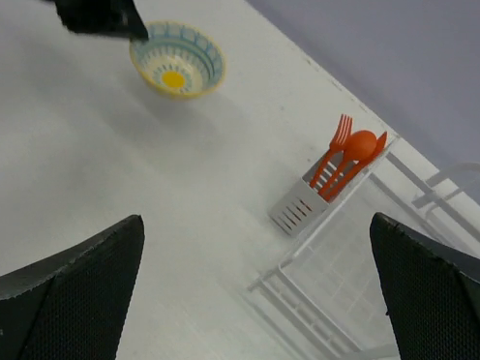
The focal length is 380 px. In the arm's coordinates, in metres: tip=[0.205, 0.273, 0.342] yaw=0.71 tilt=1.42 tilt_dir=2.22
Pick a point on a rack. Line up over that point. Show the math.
Rack: pixel (330, 292)
Spot straight below the gripper: (149, 330)
Gap right in the image ~ 0.231 m
Gap up in the image ~ 0.059 m
Image right, in the arm's axes = (cos(yaw), sin(yaw)) = (cos(0.71), sin(0.71)) = (0.758, 0.652)
Image up, in the arm's axes = (-sin(yaw), cos(yaw)) = (-0.652, 0.758)
Move = gap right * image right + gap up * image up = 0.231 * (0.758, 0.652) + 0.059 * (-0.652, 0.758) = (0.137, 0.195) m
Goal = tip + move = (0.205, 0.273) + (0.137, 0.195) = (0.342, 0.468) m
Distance to move = sqrt(0.137**2 + 0.195**2) = 0.238 m
Lined up before moving (within 0.02 m)? 0.238 >= 0.02, so no
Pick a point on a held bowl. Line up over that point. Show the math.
Held bowl: pixel (178, 60)
Spot straight below the gripper: (149, 330)
Gap right in the image ~ -0.019 m (as if seen from straight overhead; perspective puts the point's pixel right of the landing spot)
Gap up in the image ~ 0.348 m
Image right, in the arm's axes = (cos(yaw), sin(yaw)) = (cos(0.71), sin(0.71)) = (0.758, 0.652)
Image up, in the arm's axes = (-sin(yaw), cos(yaw)) = (-0.652, 0.758)
Move = gap right * image right + gap up * image up = -0.019 * (0.758, 0.652) + 0.348 * (-0.652, 0.758) = (-0.241, 0.251) m
Goal = tip + move = (0.205, 0.273) + (-0.241, 0.251) = (-0.036, 0.524) m
Distance to move = sqrt((-0.241)**2 + 0.251**2) = 0.348 m
Lined up before moving (within 0.02 m)? 0.348 >= 0.02, so no
